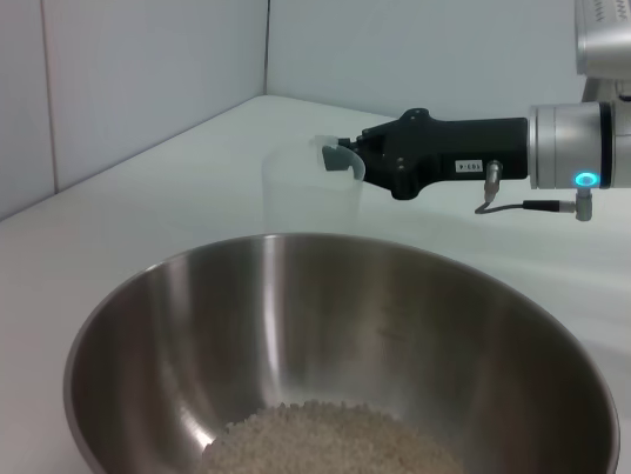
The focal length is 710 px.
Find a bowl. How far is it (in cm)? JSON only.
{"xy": [236, 327], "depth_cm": 39.3}
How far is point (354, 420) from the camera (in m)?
0.389
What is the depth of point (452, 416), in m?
0.377
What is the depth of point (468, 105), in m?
0.891
